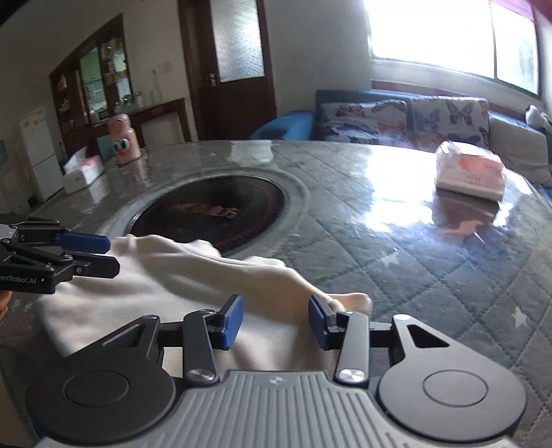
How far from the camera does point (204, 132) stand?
2.387 m

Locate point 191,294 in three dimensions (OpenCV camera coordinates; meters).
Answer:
(-0.067, 0.044, 0.193)

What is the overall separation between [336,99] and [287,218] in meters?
1.712

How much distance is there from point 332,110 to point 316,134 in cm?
21.9

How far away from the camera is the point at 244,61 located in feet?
6.745

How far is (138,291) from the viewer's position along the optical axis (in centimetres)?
19.7

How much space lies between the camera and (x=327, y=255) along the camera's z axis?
23.9 cm

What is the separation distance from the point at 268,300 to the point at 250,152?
434 millimetres

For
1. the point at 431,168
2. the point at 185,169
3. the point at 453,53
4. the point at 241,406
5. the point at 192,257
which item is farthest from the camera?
the point at 453,53

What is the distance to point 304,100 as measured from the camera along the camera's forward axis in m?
1.821

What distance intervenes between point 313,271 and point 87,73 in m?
4.770

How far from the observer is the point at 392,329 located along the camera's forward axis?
0.081 meters

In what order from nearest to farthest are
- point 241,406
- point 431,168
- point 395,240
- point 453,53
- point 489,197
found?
point 241,406, point 395,240, point 489,197, point 431,168, point 453,53

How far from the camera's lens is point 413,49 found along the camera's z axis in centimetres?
173.9

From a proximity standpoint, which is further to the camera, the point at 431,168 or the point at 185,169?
the point at 185,169

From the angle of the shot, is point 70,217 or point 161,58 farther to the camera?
point 161,58

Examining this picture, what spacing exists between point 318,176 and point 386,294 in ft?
0.817

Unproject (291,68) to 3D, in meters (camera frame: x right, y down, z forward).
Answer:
(0.123, -1.359, 1.709)

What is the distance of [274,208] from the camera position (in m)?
0.329

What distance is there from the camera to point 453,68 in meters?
1.668

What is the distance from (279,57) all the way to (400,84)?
1.005 meters

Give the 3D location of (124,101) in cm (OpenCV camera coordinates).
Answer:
(-160.6, -146.4, 209.8)

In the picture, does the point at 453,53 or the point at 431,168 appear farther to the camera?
the point at 453,53
